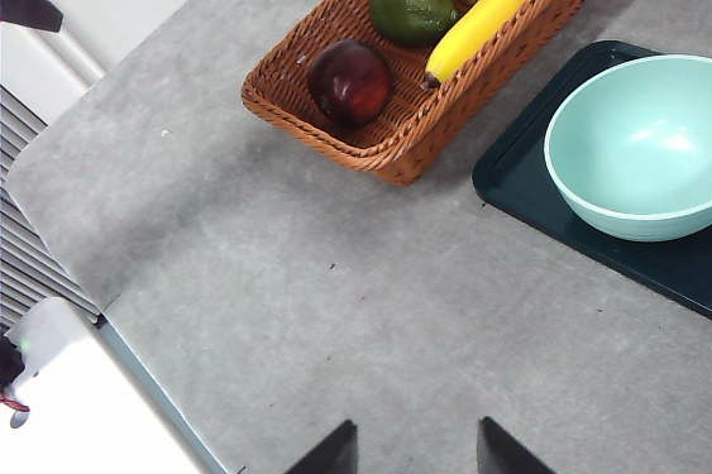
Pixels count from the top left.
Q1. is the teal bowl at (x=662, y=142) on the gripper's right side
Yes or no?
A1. yes

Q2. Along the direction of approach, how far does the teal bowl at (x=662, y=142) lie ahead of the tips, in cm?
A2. That'd be 28.0 cm.

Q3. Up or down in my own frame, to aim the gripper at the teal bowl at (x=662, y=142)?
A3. Move up.

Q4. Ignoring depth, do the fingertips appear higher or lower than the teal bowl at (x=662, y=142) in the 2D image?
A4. In the 2D image, the fingertips appear lower than the teal bowl at (x=662, y=142).

